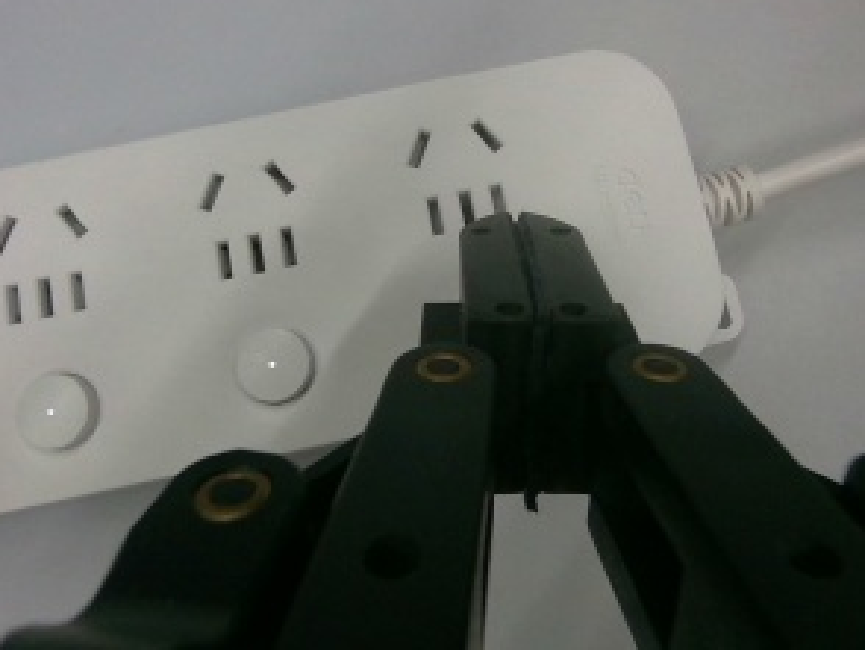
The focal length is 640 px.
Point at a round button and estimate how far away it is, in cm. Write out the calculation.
Pixel: (275, 354)
Endpoints: (236, 367), (313, 367)
Size in the image = 313 - 236 = 77 px
Actual size: about 1.4 cm
Depth = focal length * actual size / size in the image = 640 * 1.4 / 77 = 11.6 cm
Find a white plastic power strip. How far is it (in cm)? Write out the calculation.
Pixel: (133, 307)
Endpoints: (226, 123), (293, 449)
Size in the image = sqrt((293 - 226)^2 + (449 - 123)^2) = 333 px
Actual size: about 6.6 cm
Depth = focal length * actual size / size in the image = 640 * 6.6 / 333 = 12.7 cm
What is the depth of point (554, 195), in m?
0.126
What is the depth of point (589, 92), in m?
0.129
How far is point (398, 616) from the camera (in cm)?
4.7
